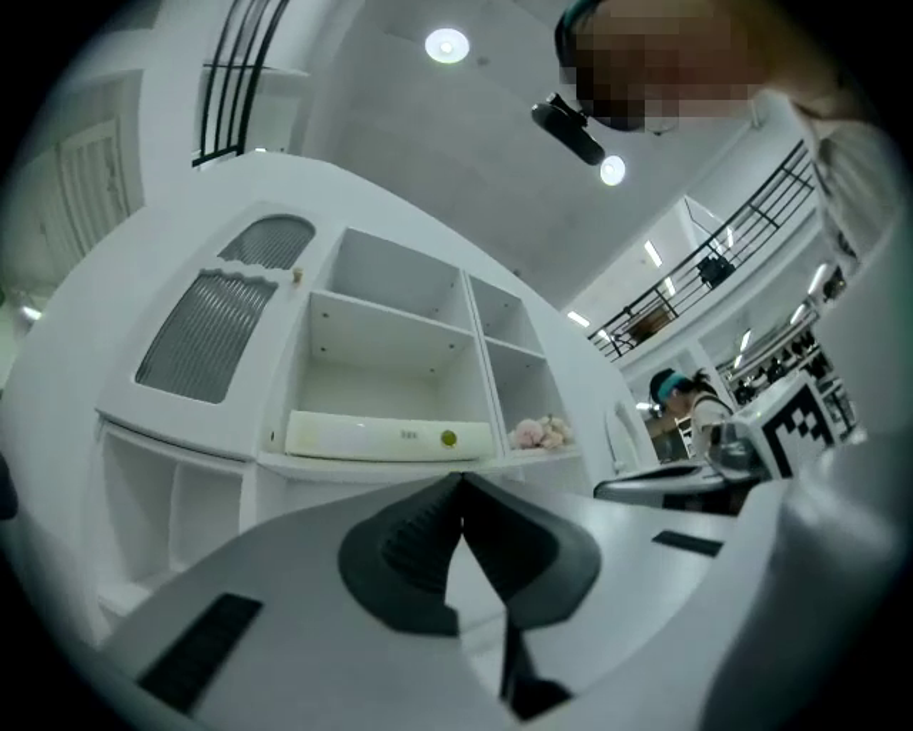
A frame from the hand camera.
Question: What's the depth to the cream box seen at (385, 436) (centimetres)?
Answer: 28.9

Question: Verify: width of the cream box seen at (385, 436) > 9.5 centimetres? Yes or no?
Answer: No

